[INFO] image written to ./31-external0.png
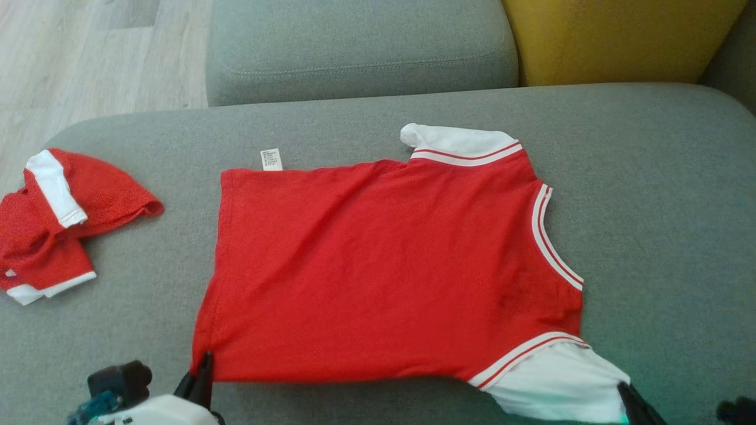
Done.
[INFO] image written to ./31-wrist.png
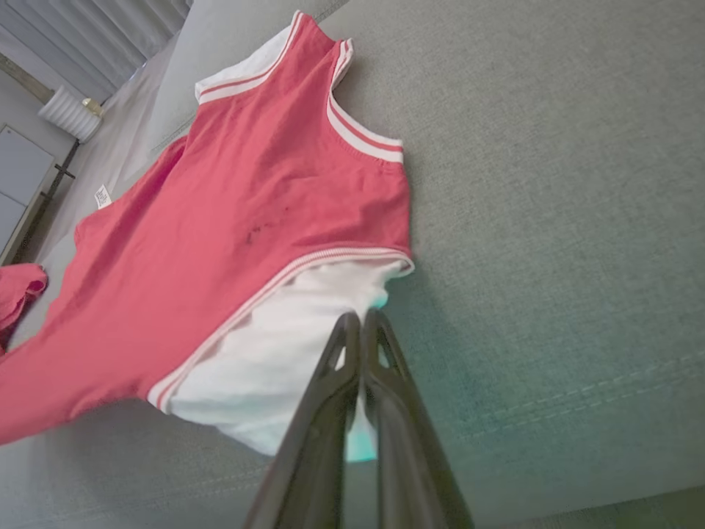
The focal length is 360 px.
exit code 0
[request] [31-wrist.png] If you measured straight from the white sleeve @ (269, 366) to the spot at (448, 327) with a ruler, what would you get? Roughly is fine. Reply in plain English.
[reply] About 9 centimetres apart.
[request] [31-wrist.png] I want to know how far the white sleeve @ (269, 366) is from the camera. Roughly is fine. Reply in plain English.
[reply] 15 centimetres, roughly.
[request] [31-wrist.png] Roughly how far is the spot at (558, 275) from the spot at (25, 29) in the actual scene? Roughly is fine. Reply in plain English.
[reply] Looks like 476 centimetres.
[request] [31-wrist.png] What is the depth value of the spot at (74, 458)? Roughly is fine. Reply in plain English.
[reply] 29 centimetres.
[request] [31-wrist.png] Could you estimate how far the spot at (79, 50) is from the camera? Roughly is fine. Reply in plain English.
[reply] 342 centimetres.
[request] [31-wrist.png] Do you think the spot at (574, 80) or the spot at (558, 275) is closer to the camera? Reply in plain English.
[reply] Looks like the spot at (558, 275).
